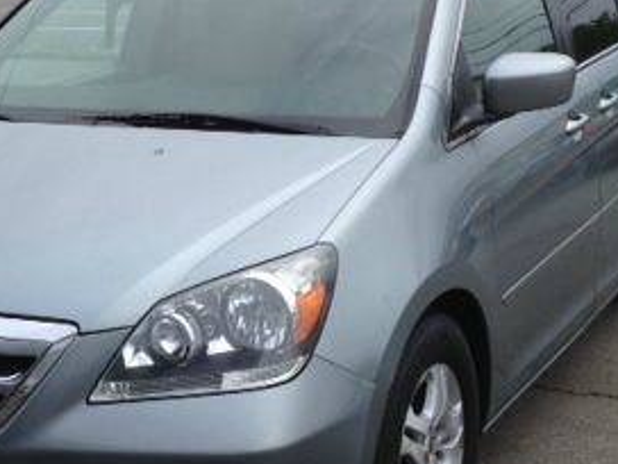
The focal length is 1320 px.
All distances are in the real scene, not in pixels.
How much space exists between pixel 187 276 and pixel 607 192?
226cm

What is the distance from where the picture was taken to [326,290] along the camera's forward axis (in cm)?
280

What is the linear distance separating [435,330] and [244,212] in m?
0.55

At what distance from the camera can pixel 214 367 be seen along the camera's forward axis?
268cm

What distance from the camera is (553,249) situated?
13.2 ft

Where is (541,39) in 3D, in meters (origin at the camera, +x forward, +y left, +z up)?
(4.27, -0.74, 0.61)

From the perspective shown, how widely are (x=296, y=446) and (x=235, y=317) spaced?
0.29 metres

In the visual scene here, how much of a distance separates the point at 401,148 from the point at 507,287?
1.94ft

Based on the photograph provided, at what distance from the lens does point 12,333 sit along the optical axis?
2645 millimetres

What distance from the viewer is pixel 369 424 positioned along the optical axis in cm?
282

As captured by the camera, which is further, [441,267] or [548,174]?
[548,174]

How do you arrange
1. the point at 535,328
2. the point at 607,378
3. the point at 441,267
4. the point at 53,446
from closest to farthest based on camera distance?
1. the point at 53,446
2. the point at 441,267
3. the point at 535,328
4. the point at 607,378

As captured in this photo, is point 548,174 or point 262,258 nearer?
point 262,258

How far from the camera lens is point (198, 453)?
8.52ft

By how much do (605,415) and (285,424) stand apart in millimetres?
2133

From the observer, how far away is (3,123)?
12.1 feet

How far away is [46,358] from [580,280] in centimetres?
222

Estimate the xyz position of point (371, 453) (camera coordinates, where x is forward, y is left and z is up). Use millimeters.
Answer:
(2847, -129, -468)

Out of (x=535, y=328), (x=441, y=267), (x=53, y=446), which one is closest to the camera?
(x=53, y=446)

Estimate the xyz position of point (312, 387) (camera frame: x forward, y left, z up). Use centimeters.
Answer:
(271, 0, -32)

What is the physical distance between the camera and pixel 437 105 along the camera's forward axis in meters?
3.44

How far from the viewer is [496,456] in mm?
4130

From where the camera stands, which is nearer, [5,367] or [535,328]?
[5,367]
